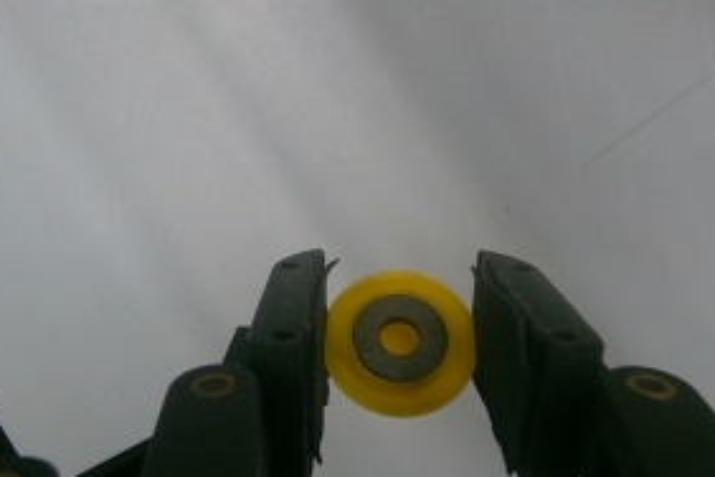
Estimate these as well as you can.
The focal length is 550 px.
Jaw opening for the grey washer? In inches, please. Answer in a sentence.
The width of the grey washer is 0.6 inches.
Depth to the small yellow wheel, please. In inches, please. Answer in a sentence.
The distance from the camera to the small yellow wheel is 3.7 inches.
